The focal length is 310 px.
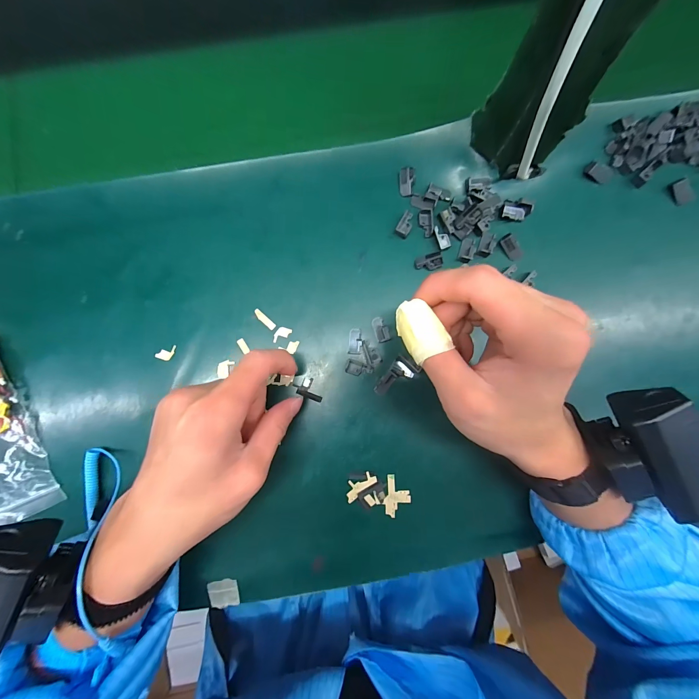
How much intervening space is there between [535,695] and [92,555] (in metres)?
0.309

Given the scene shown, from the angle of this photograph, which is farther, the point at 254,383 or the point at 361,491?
the point at 361,491

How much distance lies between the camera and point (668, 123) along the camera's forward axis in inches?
10.50

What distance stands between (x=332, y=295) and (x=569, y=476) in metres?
0.205

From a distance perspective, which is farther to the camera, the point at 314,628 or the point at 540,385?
the point at 314,628

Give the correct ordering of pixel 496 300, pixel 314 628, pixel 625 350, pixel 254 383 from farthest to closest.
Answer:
pixel 314 628
pixel 625 350
pixel 254 383
pixel 496 300

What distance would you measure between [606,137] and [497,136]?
4.72 inches

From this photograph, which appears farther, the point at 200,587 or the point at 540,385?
the point at 200,587

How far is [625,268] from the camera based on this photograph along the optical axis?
0.274 m

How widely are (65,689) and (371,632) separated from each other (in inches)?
10.16

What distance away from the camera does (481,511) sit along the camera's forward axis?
250 millimetres

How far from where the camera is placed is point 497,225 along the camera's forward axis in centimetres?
26.7

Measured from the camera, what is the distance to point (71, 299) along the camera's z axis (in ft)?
0.851

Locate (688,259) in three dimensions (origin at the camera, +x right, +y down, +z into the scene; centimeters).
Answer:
(30.1, -8.0, 27.4)

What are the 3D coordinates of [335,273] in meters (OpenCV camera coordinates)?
(-0.012, -0.065, 0.263)

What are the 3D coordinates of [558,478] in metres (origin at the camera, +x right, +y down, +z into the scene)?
(0.124, 0.077, 0.183)

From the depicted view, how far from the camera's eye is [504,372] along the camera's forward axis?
15.3 cm

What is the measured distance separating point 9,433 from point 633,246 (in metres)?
0.551

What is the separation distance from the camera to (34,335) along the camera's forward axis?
26.2 cm

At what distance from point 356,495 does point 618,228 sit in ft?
1.065

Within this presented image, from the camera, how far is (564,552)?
20.8 centimetres

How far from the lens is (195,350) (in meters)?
0.259

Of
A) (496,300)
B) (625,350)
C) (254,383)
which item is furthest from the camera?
(625,350)
